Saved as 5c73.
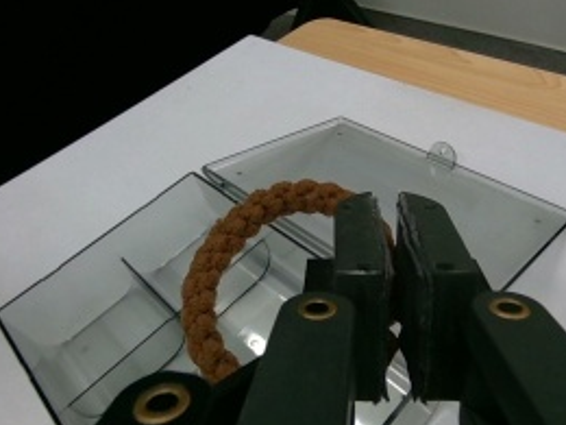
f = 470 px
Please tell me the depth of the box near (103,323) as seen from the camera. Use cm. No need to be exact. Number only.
28

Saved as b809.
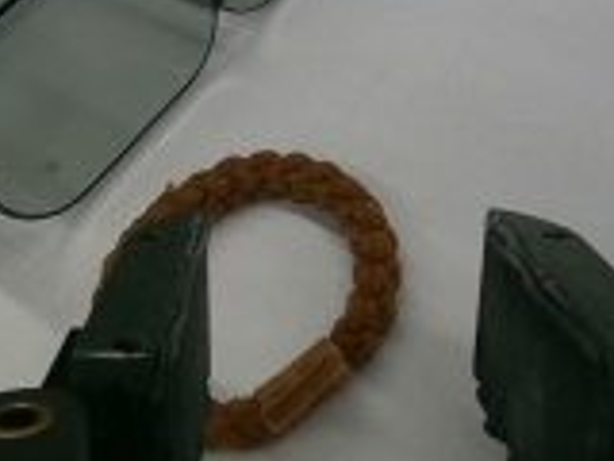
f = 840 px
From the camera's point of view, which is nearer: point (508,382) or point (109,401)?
point (109,401)

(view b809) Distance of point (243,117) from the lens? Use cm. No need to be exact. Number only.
17

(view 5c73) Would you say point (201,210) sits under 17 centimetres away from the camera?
no

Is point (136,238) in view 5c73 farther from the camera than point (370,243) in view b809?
yes

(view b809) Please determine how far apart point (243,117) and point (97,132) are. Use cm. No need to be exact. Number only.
3

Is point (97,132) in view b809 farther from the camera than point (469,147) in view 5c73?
no

